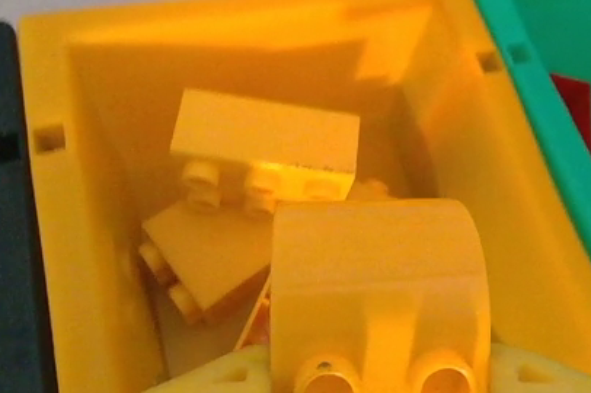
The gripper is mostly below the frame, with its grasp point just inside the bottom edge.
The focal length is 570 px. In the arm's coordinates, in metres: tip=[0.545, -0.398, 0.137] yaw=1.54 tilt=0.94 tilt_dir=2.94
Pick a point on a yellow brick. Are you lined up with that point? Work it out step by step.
Yellow brick: at (374, 280)
Spot straight below the gripper: (382, 381)
Offset right in the image: about -0.005 m
Offset up in the image: about 0.012 m
Image right, in the arm's axes = (cos(yaw), sin(yaw)) = (cos(1.54), sin(1.54)) = (0.031, 1.000)
Image up, in the arm's axes = (-sin(yaw), cos(yaw)) = (-1.000, 0.031)
Move = offset right * image right + offset up * image up = -0.005 * (0.031, 1.000) + 0.012 * (-1.000, 0.031) = (-0.012, -0.005) m
Target = tip + move = (0.545, -0.398) + (-0.012, -0.005) = (0.533, -0.403) m
Length of the move = sqrt((-0.012)^2 + (-0.005)^2) = 0.013 m
Lined up (within 0.02 m)? 0.013 < 0.02, so yes
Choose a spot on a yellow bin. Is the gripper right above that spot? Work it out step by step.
Yellow bin: at (67, 229)
Spot straight below the gripper: (382, 381)
Offset right in the image: about -0.061 m
Offset up in the image: about 0.032 m
Image right, in the arm's axes = (cos(yaw), sin(yaw)) = (cos(1.54), sin(1.54)) = (0.031, 1.000)
Image up, in the arm's axes = (-sin(yaw), cos(yaw)) = (-1.000, 0.031)
Move = offset right * image right + offset up * image up = -0.061 * (0.031, 1.000) + 0.032 * (-1.000, 0.031) = (-0.034, -0.060) m
Target = tip + move = (0.545, -0.398) + (-0.034, -0.060) = (0.511, -0.458) m
Length of the move = sqrt((-0.034)^2 + (-0.060)^2) = 0.069 m
Lined up (within 0.02 m)? 0.069 >= 0.02, so no
